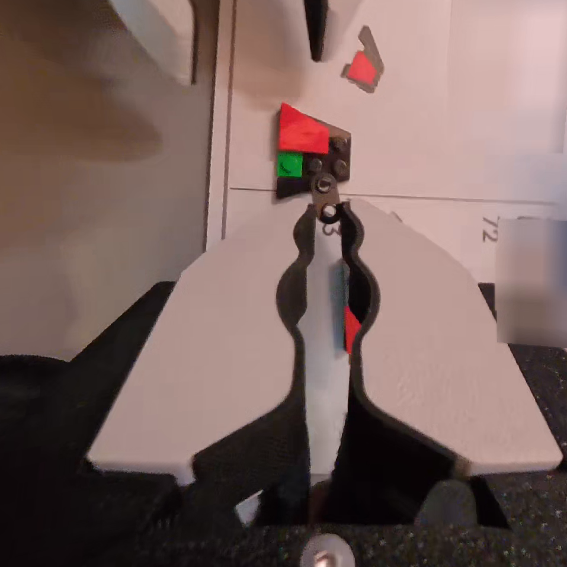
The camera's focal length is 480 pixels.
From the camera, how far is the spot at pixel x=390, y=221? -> 11.0 centimeters.
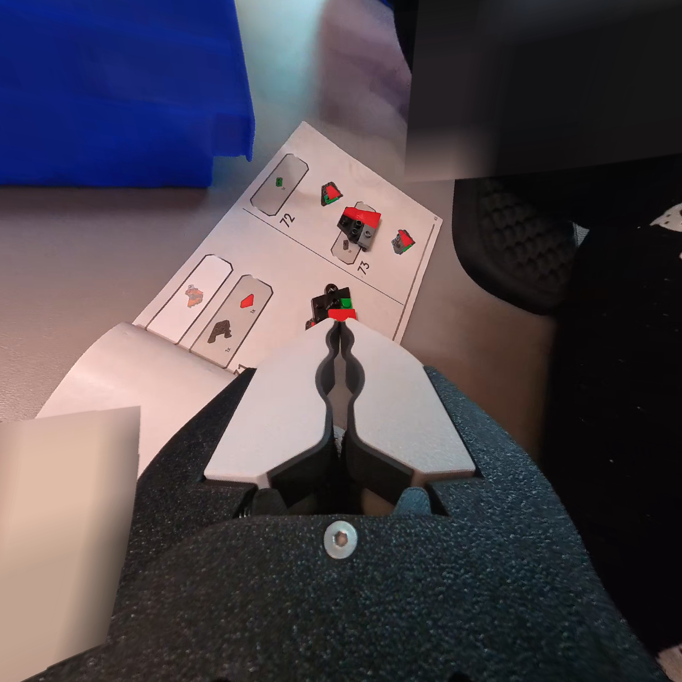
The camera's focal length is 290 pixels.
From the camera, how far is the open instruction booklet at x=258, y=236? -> 16.8 centimeters.
